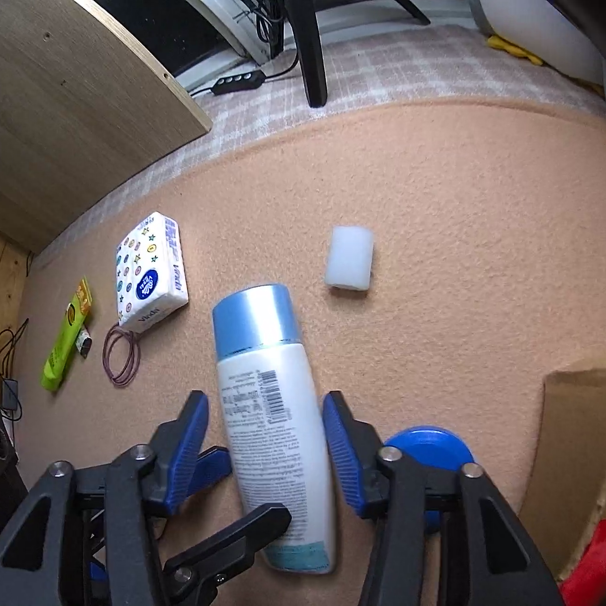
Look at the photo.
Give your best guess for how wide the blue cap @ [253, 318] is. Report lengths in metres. 0.039
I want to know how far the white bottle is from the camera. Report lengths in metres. 0.115
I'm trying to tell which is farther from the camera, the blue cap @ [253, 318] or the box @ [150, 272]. box
